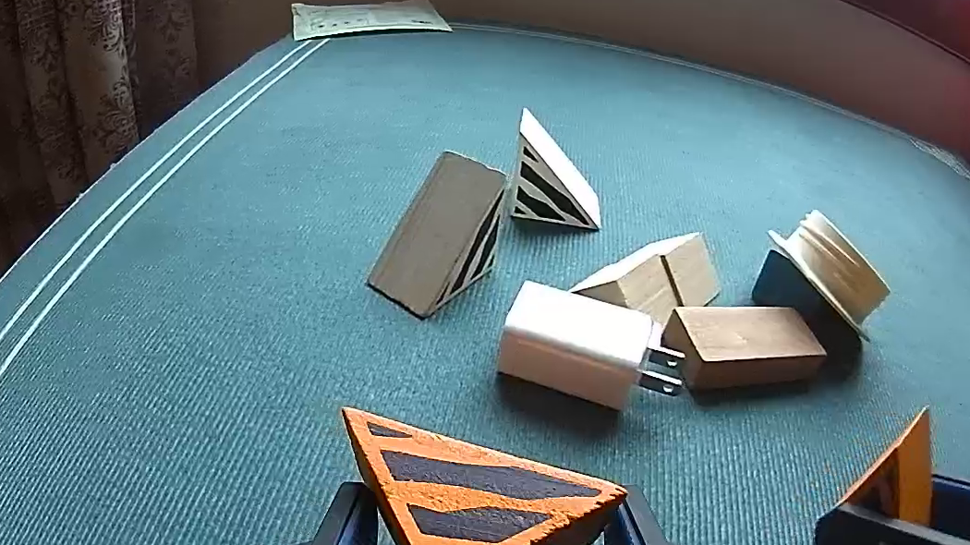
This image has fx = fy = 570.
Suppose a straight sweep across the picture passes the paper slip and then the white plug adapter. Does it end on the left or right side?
right
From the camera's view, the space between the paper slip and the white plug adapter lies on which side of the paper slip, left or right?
right
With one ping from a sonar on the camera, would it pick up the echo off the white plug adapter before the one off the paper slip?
yes
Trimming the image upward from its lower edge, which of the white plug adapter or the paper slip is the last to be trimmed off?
the paper slip
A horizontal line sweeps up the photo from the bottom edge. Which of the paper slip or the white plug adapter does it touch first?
the white plug adapter
